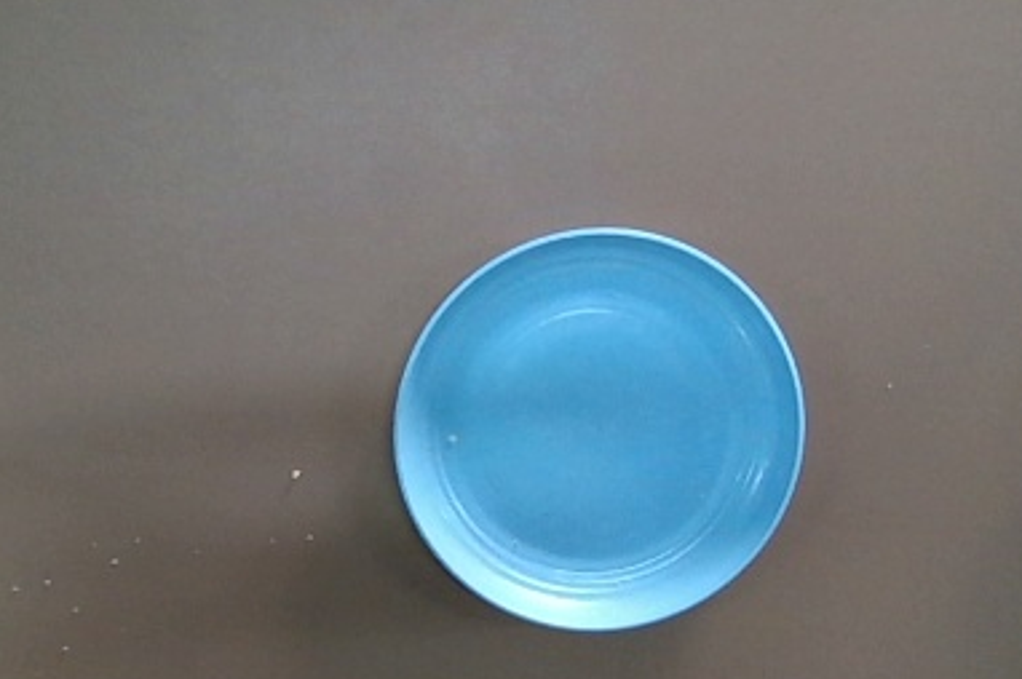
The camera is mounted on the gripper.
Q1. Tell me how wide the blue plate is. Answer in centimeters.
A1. About 19.8 centimeters.

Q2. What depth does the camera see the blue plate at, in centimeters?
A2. About 51.7 centimeters.

